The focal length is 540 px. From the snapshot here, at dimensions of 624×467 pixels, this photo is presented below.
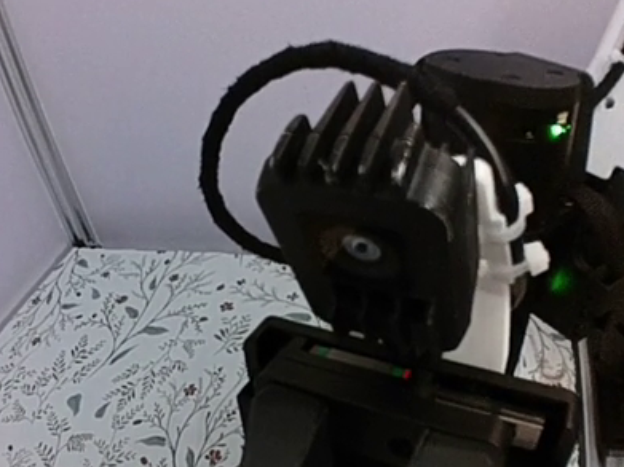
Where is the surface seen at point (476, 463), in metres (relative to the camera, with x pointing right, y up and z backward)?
(0.039, -0.052, -0.115)

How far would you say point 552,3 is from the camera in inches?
19.86

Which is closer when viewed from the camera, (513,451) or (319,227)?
(319,227)

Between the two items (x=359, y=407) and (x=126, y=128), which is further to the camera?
(x=126, y=128)

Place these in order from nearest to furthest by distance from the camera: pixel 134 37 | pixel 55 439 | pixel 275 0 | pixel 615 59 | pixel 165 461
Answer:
1. pixel 615 59
2. pixel 165 461
3. pixel 55 439
4. pixel 275 0
5. pixel 134 37

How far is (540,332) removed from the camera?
1.736ft

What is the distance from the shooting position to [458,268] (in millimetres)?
94

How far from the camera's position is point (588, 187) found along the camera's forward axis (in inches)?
8.34

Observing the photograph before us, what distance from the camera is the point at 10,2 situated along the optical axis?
2.125 feet

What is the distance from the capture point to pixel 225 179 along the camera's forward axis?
0.737 m

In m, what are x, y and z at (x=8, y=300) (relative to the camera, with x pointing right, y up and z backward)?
(-0.441, -0.094, -0.705)

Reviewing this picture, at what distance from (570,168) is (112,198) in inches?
29.43

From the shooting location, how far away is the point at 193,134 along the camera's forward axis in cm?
70.9

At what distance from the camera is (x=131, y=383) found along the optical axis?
54.8 centimetres

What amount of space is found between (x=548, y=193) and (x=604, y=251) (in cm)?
5.9

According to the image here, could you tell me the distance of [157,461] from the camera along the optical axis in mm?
462

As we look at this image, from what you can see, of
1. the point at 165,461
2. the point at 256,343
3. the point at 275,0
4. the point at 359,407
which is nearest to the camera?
the point at 359,407

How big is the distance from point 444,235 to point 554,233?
0.503 ft

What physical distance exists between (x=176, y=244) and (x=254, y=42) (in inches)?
14.09

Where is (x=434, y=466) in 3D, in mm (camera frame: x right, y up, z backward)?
(29, -53, -116)

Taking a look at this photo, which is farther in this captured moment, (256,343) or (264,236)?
(264,236)

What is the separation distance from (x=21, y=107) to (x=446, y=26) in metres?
0.602

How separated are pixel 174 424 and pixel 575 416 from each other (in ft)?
1.453
